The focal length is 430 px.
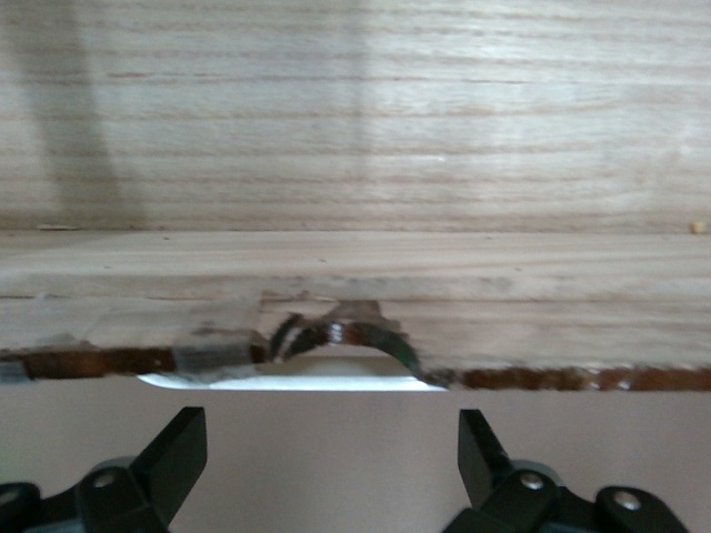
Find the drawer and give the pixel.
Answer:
(356, 133)

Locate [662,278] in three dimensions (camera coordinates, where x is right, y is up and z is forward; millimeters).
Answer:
(100, -2, 140)

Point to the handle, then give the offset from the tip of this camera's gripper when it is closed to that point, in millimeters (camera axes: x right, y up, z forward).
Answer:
(278, 381), offset (-15, 27, -28)

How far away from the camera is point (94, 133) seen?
0.15 metres

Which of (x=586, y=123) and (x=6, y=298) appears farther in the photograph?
(x=586, y=123)

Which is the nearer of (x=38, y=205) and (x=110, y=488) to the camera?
(x=110, y=488)

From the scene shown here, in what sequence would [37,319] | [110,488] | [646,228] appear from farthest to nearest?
[646,228] → [37,319] → [110,488]

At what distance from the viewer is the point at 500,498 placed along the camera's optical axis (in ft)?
0.32

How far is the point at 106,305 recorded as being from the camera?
12.7 cm

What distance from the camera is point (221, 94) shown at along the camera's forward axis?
147mm

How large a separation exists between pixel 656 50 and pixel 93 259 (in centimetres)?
20.2

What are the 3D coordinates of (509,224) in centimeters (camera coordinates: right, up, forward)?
(5.9, 1.8, 16.7)

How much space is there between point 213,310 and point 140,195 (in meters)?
0.07

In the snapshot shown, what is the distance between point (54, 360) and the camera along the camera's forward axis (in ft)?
0.36

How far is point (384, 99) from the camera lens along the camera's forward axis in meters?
0.15

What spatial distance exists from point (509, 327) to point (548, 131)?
0.250 ft

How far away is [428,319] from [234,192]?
8.6 centimetres

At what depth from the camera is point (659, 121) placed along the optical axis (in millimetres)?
153

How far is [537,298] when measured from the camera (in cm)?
13.7
